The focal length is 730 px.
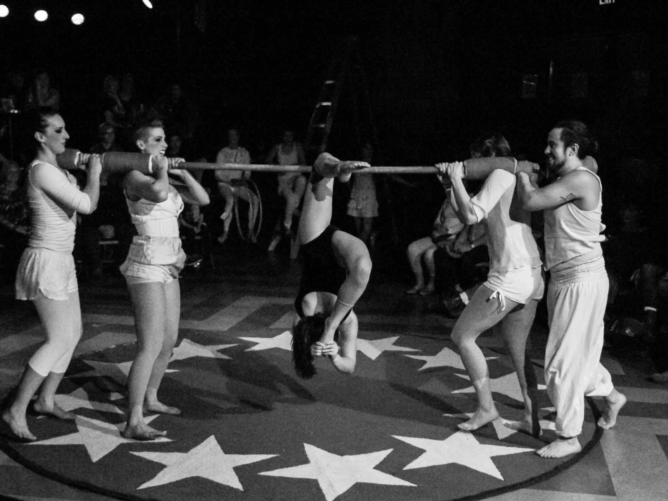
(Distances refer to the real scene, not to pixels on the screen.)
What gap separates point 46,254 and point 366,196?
636 cm

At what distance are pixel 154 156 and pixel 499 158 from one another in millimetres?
1660

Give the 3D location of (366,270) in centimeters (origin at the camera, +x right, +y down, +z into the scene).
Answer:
(16, 10, 346)

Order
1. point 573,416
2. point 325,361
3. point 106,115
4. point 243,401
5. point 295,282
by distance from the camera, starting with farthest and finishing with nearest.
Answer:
1. point 106,115
2. point 295,282
3. point 325,361
4. point 243,401
5. point 573,416

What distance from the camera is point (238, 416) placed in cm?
387

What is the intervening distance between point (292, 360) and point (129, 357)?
57.9 inches

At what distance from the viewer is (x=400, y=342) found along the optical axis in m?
5.42

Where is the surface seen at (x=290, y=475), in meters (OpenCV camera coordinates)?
(-0.19, 0.97, 3.12)

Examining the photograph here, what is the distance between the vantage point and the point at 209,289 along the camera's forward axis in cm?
740

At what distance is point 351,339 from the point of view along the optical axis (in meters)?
3.91

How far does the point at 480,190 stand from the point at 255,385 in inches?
71.9

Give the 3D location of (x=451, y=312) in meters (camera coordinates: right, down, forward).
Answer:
(1.00, 0.53, 6.23)

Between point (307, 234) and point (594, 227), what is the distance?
1359 millimetres

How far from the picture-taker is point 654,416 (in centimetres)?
399

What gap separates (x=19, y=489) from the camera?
2989 millimetres

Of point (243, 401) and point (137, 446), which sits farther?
point (243, 401)

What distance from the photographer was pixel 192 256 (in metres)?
8.05

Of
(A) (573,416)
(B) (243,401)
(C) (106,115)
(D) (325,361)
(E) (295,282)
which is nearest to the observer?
(A) (573,416)

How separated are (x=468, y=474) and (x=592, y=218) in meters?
1.29

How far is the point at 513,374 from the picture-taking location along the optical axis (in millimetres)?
4678

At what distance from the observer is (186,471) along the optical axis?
3.16 meters

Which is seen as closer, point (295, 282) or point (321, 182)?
point (321, 182)

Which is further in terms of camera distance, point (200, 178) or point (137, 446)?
point (200, 178)
